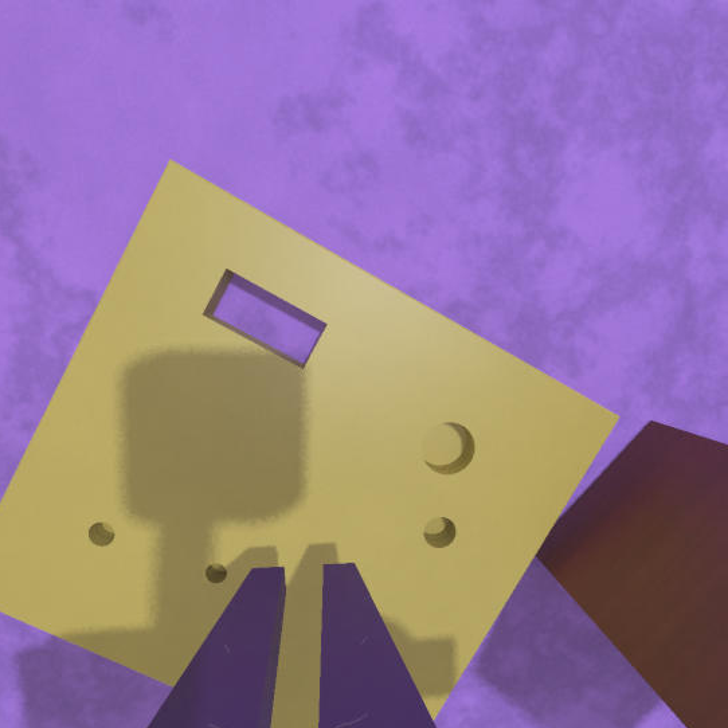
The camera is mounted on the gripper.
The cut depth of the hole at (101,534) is 0.8 cm.
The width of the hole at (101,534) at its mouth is 0.7 cm.
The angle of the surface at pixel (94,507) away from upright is 90°.
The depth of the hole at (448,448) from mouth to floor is 0.9 cm.
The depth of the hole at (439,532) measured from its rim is 0.9 cm.
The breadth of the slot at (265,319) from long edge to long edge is 1.5 cm.
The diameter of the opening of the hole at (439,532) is 1.0 cm.
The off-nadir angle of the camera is 8°.
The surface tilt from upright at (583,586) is 0°.
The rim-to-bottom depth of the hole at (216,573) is 0.7 cm.
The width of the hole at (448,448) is 1.6 cm.
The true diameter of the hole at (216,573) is 0.6 cm.
